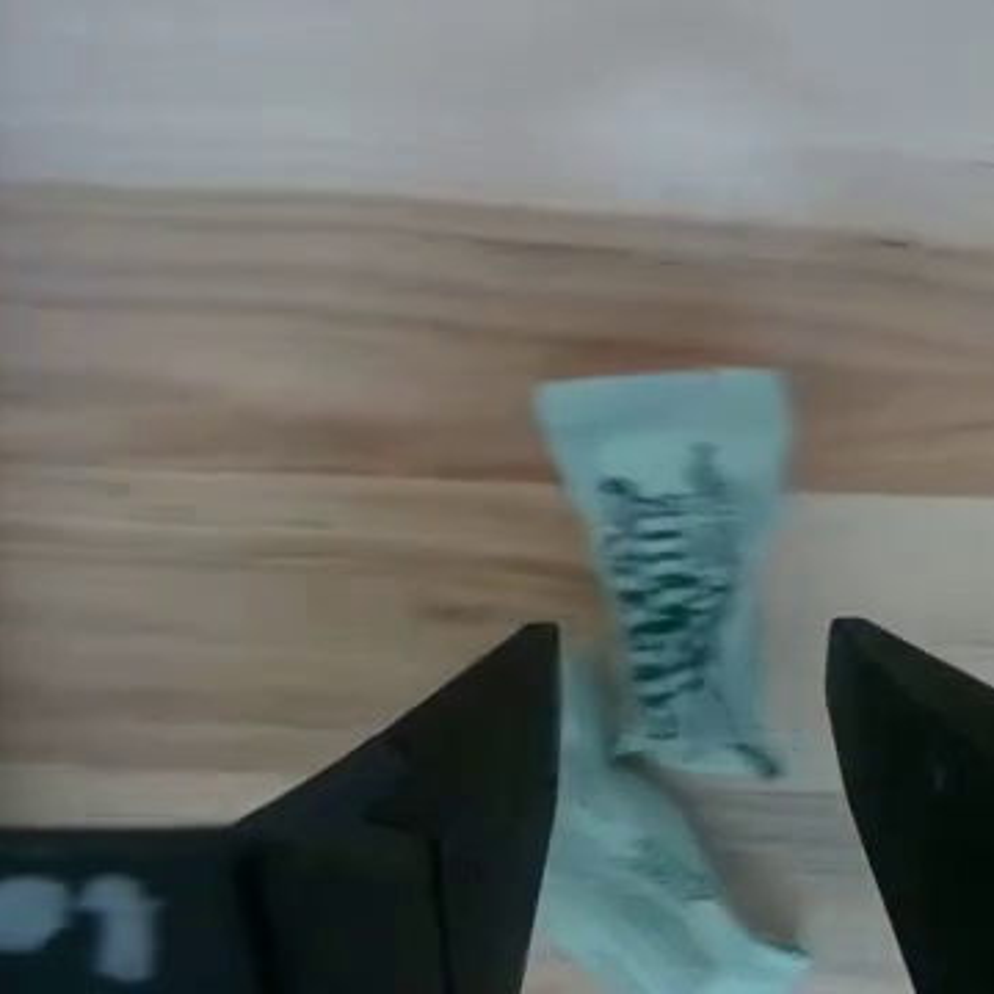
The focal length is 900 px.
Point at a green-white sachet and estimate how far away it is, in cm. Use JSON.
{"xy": [666, 443], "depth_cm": 10.7}
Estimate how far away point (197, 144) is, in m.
0.11
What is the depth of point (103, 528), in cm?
12.0
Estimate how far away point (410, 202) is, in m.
0.11
